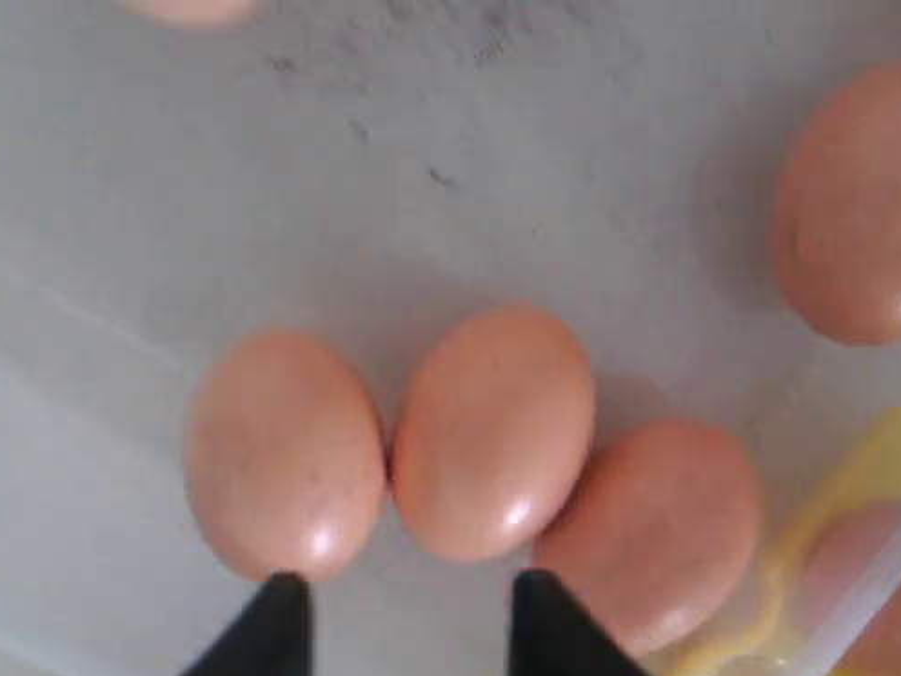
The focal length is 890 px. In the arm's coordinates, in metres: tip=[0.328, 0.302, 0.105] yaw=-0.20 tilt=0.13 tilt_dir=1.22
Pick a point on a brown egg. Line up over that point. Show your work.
Brown egg: at (885, 198)
Going straight down, the gripper lands at: (400, 488)
Gap right in the image ≈ 0.091 m
Gap up in the image ≈ 0.059 m
Image right, in the arm's axes = (cos(yaw), sin(yaw)) = (cos(-0.20), sin(-0.20)) = (0.980, -0.199)
Image up, in the arm's axes = (-sin(yaw), cos(yaw)) = (0.199, 0.980)
Move = gap right × image right + gap up × image up = 0.091 × (0.980, -0.199) + 0.059 × (0.199, 0.980) = (0.101, 0.040) m
Goal = tip + move = (0.328, 0.302) + (0.101, 0.040) = (0.429, 0.342) m
Distance to move = √(0.101² + 0.040²) = 0.109 m
Lined up before moving (within 0.02 m)? 0.109 ≥ 0.02, so no
